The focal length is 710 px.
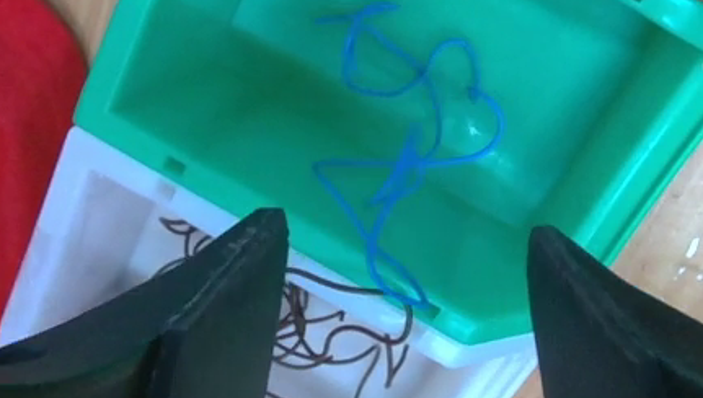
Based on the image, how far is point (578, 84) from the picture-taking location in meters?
0.256

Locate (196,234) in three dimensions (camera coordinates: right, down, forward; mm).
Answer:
(-66, 15, 314)

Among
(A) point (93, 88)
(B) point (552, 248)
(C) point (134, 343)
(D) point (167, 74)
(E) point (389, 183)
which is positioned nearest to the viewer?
(C) point (134, 343)

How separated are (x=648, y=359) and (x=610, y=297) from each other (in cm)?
2.3

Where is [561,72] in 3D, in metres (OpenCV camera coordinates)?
(0.079, -0.047, 0.256)

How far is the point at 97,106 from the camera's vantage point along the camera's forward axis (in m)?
0.217

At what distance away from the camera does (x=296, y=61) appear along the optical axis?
27.8 centimetres

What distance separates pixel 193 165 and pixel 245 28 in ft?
0.269

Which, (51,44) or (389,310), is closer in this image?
(389,310)

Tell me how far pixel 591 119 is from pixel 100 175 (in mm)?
175

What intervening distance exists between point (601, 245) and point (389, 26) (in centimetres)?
11.2

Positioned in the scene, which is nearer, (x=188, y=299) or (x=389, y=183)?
(x=188, y=299)

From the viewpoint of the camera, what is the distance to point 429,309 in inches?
8.53

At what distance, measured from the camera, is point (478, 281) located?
23.5 centimetres

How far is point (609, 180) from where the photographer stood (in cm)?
22.8

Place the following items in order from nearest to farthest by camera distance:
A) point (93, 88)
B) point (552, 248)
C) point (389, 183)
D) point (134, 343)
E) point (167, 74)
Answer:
point (134, 343) < point (552, 248) < point (93, 88) < point (167, 74) < point (389, 183)

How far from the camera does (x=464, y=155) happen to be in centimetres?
27.6

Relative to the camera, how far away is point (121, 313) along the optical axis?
9.4 cm

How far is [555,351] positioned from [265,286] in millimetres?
53

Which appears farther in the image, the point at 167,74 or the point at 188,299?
the point at 167,74

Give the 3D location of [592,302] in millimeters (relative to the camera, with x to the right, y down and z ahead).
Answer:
(34, 14, 97)

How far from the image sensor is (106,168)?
0.742 ft

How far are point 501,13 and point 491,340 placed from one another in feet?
0.383
